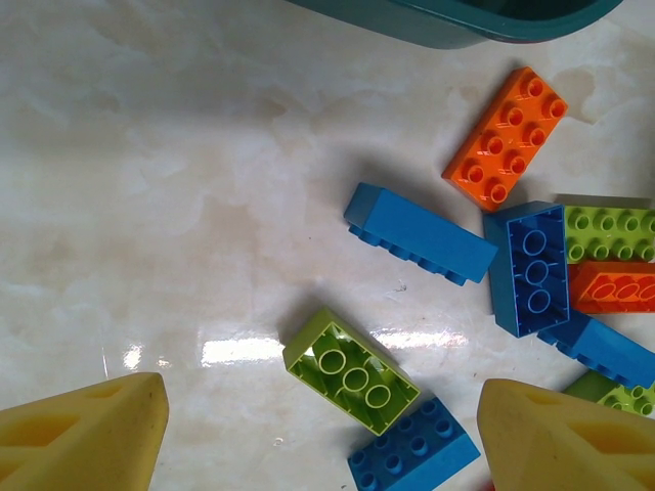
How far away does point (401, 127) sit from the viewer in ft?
0.629

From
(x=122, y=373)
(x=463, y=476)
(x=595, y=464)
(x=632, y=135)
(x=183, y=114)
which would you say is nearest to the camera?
(x=595, y=464)

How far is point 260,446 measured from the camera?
21.6 centimetres

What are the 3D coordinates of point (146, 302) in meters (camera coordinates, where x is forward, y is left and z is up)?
(0.186, 0.081, -0.025)

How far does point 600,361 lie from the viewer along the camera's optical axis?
0.210 m

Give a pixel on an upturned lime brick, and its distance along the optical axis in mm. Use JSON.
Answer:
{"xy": [350, 371], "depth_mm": 192}

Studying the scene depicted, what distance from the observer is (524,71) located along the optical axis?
18.8 centimetres

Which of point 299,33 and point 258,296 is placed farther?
point 258,296

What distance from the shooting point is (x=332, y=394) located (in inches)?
7.69

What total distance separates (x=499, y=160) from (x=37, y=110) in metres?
0.205

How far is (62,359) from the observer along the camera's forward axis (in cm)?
18.5

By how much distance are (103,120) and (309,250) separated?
4.13 inches

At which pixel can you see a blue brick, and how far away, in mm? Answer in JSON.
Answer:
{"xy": [415, 445], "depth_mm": 210}

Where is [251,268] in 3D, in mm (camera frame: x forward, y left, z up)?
(193, 33, -9)

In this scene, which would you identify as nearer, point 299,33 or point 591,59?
point 299,33

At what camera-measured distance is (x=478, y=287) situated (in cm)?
22.1

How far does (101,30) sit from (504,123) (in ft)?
0.586

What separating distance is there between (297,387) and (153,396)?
0.134m

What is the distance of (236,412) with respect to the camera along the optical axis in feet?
0.685
